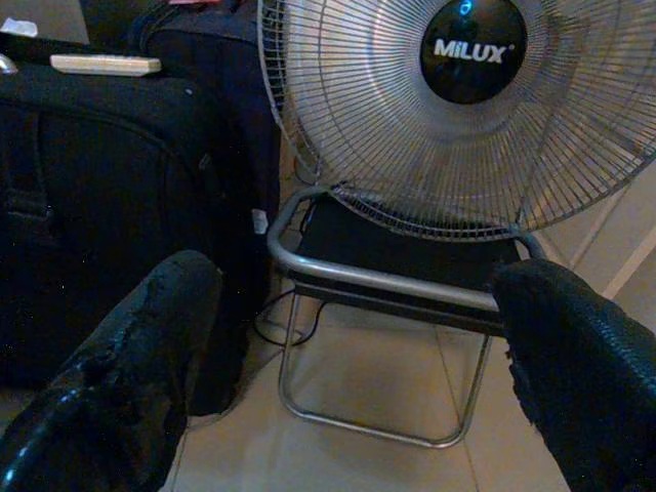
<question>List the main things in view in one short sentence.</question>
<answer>There is a fan, a metal-framed stand or stool beneath it, dark luggage, a pale bar-shaped object on top of the luggage, a cable, a tiled floor and two dark gripper fingers.</answer>
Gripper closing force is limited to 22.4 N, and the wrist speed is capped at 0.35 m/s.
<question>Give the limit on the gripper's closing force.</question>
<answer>22.4 N</answer>
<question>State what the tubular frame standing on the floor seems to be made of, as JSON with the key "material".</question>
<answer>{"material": "metal"}</answer>
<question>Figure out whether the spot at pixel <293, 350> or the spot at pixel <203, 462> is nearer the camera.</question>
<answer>The spot at pixel <203, 462></answer>
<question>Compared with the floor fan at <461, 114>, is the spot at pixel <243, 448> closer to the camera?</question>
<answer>No</answer>
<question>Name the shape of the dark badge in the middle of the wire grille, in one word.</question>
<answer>Round</answer>
